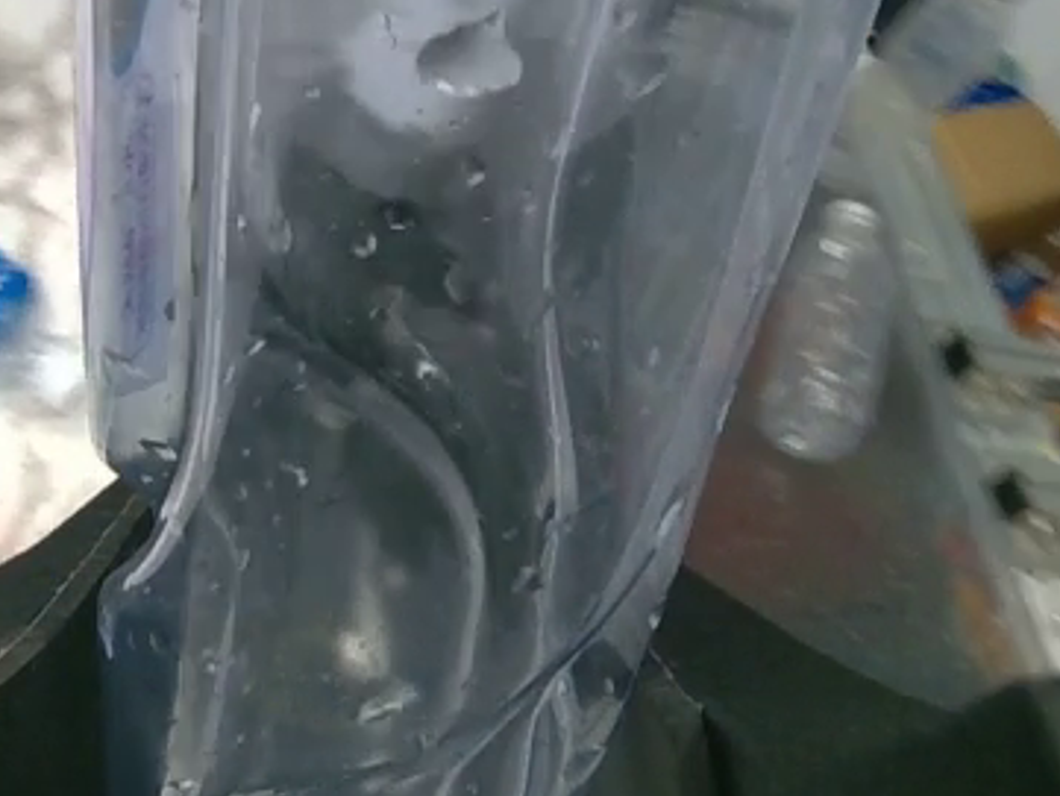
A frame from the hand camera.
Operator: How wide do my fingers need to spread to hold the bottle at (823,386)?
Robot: I'd put it at 0.068 meters.
